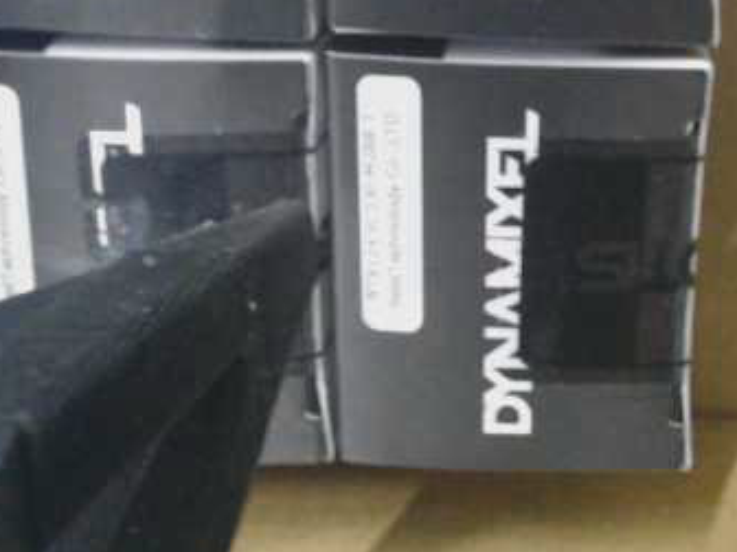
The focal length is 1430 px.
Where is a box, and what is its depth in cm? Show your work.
Pixel: (518, 187)
Endpoints: (334, 258), (692, 258)
Apparent size = 692 − 334 = 358 px
Real size ≈ 4.7 cm
Distance = focal length × real size ÷ apparent size = 1430 × 4.7 ÷ 358 = 18.8 cm
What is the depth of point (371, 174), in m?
0.18
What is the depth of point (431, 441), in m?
0.20
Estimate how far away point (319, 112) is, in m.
0.18
